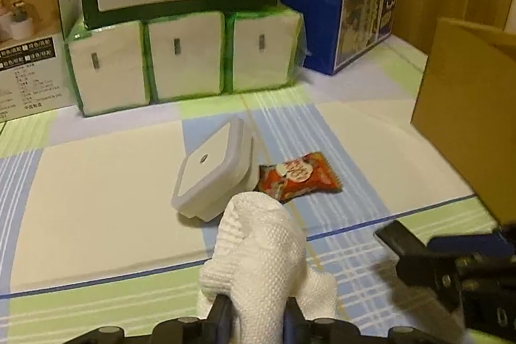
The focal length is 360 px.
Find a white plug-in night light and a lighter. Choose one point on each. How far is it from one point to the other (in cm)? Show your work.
White plug-in night light: at (210, 171), depth ≈ 23.7 cm
Lighter: at (399, 239), depth ≈ 20.4 cm
Offset across the image ≈ 12.3 cm
Depth offset = 23.7 − 20.4 = 3.3 cm
Straight-line distance = √(offset across the image² + depth offset²) = √(12.3² + 3.3²) = 12.7 cm
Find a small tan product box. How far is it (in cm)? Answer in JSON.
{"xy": [10, 35], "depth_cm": 28.4}
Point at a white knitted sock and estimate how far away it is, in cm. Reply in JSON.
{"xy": [263, 258], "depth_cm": 14.1}
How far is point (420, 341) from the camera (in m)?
0.087
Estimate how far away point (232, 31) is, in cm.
34.4
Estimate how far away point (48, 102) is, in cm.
35.8
